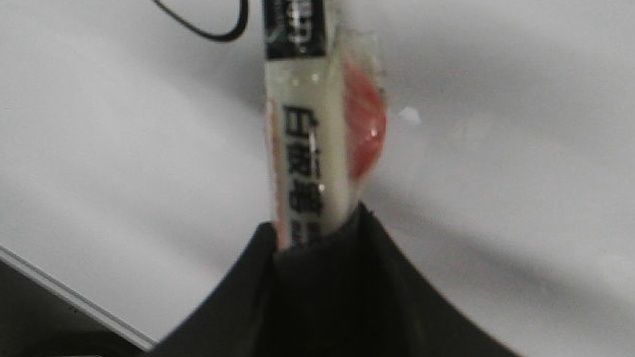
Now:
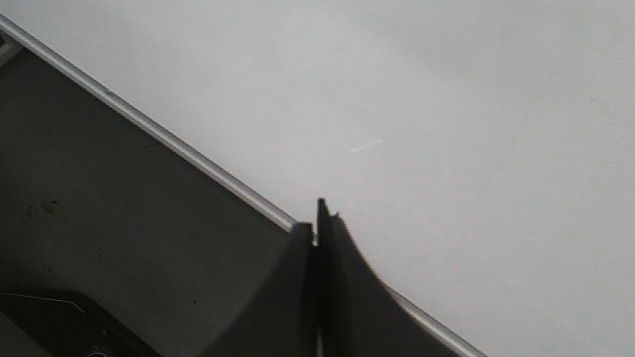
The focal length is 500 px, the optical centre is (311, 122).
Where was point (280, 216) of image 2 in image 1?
out of view
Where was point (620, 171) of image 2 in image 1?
out of view
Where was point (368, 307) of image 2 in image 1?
on the gripper
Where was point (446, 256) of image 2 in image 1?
out of view
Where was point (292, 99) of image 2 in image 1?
hidden
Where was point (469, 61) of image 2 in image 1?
[584, 302]
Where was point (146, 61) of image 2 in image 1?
[7, 210]
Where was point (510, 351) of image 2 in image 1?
out of view
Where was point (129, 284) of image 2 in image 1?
hidden
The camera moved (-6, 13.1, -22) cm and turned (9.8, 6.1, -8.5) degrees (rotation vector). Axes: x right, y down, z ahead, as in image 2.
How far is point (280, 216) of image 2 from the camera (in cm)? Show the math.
Same point in image 1: out of view, so can't triangulate
Depth by eye ≈ 48.6 cm
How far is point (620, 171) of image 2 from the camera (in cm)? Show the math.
Same point in image 1: out of view, so can't triangulate
Depth by eye ≈ 34.7 cm
